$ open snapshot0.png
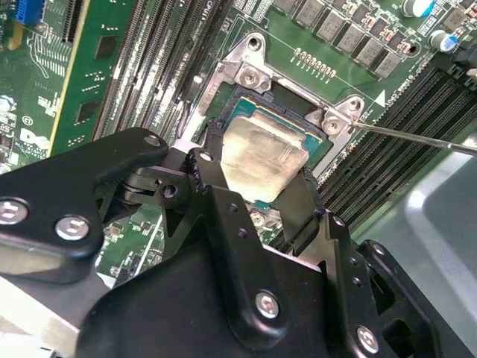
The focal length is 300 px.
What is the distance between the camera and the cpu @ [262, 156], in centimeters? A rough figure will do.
Approx. 14 centimeters.
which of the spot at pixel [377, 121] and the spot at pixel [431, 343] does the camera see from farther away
The spot at pixel [377, 121].
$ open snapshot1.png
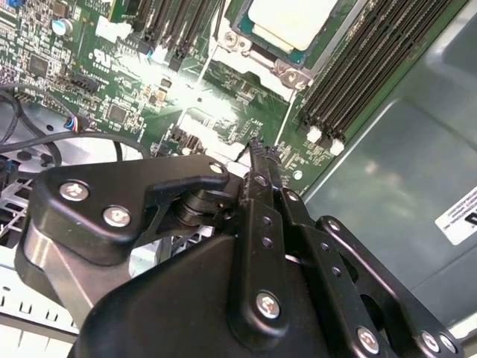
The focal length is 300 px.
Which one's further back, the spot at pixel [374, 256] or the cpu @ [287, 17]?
The cpu @ [287, 17].
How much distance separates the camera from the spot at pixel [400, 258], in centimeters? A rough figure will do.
Approx. 14 centimeters.
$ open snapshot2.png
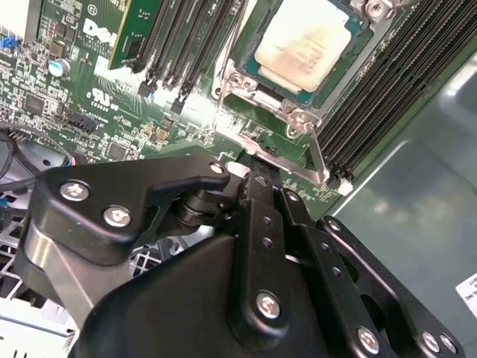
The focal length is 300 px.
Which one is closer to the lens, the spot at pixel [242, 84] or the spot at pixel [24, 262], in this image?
The spot at pixel [24, 262].
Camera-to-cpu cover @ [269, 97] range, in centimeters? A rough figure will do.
Approx. 18 centimeters.
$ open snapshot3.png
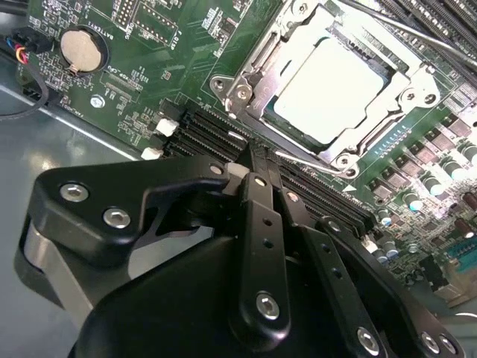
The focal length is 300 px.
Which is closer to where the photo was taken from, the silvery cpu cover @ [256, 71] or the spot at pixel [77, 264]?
The spot at pixel [77, 264].
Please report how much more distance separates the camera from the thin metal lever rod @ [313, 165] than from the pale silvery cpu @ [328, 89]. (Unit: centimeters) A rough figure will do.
Approx. 3 centimeters.
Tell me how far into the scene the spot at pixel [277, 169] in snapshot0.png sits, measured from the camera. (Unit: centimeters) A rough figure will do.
Approx. 15 centimeters.
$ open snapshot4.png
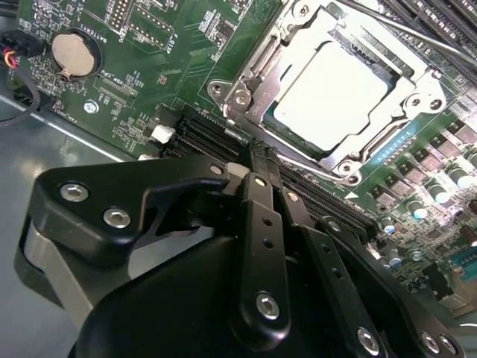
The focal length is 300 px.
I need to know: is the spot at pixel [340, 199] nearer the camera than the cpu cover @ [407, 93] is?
No.
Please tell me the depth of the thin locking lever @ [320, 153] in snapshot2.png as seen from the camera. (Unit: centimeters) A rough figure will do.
Approx. 19 centimeters.
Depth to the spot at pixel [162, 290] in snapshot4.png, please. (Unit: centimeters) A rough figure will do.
Approx. 6 centimeters.
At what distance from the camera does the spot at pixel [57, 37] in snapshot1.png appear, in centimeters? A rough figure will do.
Approx. 19 centimeters.
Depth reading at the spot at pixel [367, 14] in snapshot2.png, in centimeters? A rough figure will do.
Approx. 16 centimeters.
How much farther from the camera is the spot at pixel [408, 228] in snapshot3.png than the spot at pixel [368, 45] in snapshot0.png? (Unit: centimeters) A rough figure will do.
8 centimeters.
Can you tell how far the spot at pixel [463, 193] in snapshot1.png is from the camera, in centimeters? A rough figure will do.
Approx. 13 centimeters.
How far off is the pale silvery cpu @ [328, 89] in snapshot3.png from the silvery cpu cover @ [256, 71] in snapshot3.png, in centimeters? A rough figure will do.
Approx. 4 centimeters.
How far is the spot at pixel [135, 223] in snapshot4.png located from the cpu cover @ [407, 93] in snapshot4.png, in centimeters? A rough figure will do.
Approx. 13 centimeters.
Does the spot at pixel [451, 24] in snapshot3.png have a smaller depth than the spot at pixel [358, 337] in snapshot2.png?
No.
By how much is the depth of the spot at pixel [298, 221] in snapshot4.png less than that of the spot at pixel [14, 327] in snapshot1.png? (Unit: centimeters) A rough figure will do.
12 centimeters.
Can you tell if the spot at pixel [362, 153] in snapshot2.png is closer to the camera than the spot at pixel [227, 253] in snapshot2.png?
No.
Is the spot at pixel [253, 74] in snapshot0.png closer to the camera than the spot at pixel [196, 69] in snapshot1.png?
Yes.
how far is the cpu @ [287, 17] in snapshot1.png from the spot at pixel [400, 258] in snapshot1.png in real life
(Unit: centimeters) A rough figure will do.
Approx. 15 centimeters.
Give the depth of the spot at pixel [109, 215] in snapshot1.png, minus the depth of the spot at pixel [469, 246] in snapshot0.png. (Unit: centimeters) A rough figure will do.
-6 centimeters.
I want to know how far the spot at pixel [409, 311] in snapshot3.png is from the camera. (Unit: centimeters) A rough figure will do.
Approx. 8 centimeters.
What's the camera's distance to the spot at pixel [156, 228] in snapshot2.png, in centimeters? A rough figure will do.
Approx. 10 centimeters.
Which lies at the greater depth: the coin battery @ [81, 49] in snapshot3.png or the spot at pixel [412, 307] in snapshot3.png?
The coin battery @ [81, 49] in snapshot3.png.
